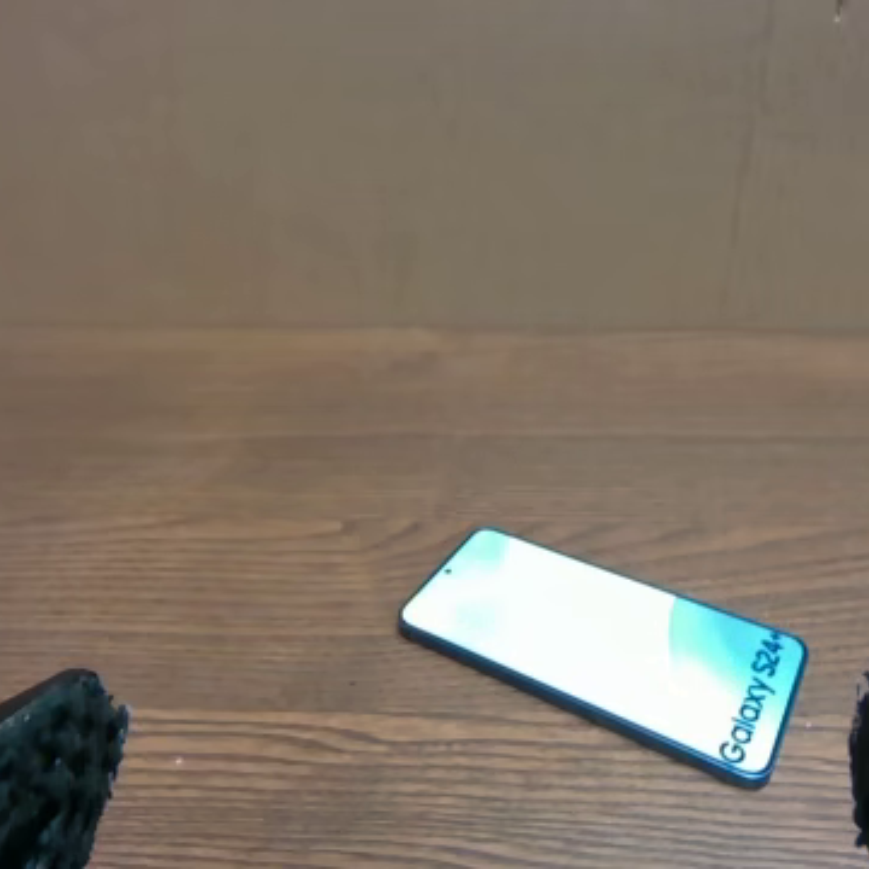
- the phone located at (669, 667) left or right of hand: right
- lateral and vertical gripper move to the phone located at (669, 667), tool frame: 6.8 centimetres right / 14.4 centimetres down
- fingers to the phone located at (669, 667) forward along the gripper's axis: 16.5 centimetres
